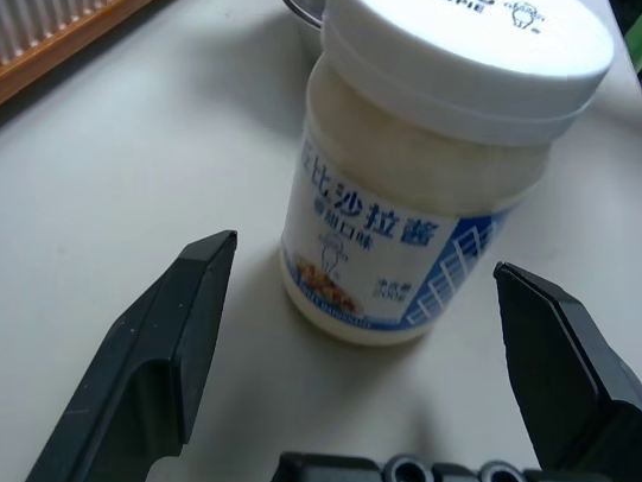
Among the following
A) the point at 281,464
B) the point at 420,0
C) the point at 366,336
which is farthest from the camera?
the point at 366,336

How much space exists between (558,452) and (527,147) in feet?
0.184

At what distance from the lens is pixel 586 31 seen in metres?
0.087

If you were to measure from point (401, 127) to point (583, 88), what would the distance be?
0.032 meters

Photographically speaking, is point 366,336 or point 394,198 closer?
point 394,198

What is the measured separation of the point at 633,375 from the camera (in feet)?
0.241

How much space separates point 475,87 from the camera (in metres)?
0.075

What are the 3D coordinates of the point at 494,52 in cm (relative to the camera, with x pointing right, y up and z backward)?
(2.9, 3.1, -7.5)

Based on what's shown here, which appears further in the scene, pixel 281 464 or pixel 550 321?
pixel 550 321

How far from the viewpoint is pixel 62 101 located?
200 millimetres

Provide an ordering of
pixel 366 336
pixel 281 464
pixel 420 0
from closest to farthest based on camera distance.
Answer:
pixel 281 464 < pixel 420 0 < pixel 366 336

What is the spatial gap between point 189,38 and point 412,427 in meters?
0.219

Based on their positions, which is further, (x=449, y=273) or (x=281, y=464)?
(x=449, y=273)

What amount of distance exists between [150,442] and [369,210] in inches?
2.35

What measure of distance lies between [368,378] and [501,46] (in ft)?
0.321

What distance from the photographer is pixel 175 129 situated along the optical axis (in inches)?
7.84

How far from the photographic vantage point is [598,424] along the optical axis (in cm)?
7.2

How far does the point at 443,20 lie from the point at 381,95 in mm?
17

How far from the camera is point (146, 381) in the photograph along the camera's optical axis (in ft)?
0.227

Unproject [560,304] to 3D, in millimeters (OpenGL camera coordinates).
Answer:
(46, -12, -87)

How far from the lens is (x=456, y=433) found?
0.425 feet

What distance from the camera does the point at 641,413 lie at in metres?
0.068

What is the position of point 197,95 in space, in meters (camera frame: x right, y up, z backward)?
(-0.057, 0.067, -0.216)
